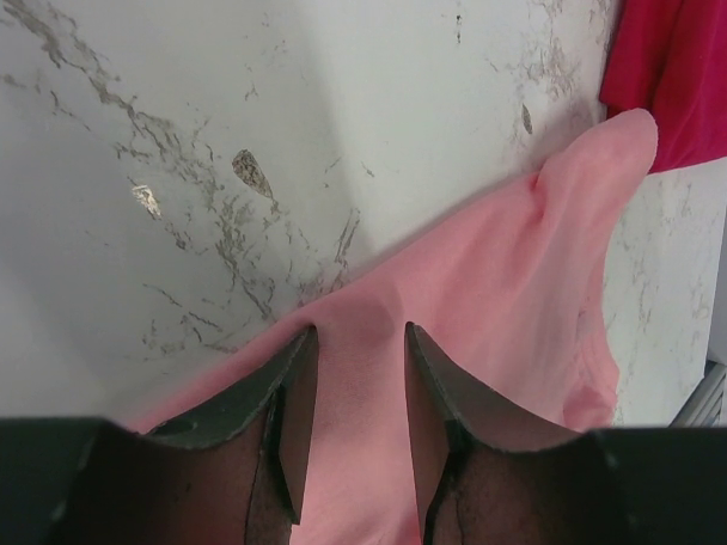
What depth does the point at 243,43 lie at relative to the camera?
118mm

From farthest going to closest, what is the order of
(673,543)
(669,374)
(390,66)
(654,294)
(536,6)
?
(669,374), (654,294), (536,6), (390,66), (673,543)

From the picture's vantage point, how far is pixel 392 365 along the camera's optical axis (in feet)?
0.548

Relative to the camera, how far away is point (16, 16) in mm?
90

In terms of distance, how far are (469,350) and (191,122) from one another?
13.3 cm

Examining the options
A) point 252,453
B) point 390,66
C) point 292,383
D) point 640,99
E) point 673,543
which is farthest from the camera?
point 640,99

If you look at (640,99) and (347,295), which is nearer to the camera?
(347,295)

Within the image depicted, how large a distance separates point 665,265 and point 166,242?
0.354m

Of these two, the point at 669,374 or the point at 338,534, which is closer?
the point at 338,534

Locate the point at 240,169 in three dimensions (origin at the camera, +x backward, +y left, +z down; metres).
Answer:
(-0.126, 0.033, -0.028)

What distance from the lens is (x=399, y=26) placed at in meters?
0.147

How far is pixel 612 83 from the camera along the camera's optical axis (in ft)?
0.738

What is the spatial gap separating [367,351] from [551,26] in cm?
15.4

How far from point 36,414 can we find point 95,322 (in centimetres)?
2.5

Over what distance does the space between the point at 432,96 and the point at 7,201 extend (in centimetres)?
12.6

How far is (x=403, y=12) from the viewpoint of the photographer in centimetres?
14.6

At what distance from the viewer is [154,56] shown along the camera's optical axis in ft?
0.350

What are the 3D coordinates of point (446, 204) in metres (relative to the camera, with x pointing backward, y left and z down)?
(-0.179, -0.032, -0.026)

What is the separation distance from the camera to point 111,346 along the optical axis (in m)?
0.115

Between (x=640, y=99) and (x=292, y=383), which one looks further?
(x=640, y=99)

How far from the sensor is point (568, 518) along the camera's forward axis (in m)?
0.037

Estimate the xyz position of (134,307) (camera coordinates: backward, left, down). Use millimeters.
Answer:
(-117, 57, 9)
